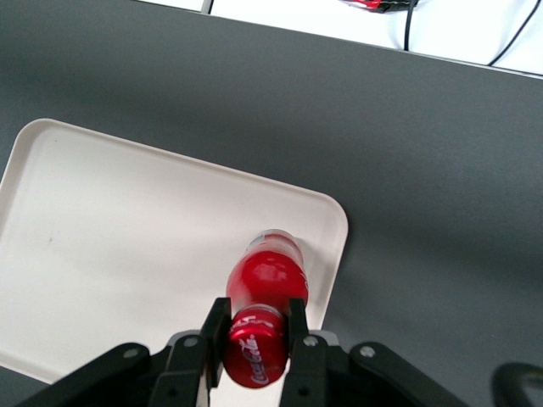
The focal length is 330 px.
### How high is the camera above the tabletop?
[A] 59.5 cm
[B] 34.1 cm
[B] 34.1 cm

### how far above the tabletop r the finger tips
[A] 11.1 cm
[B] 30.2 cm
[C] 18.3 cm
[C] 18.3 cm

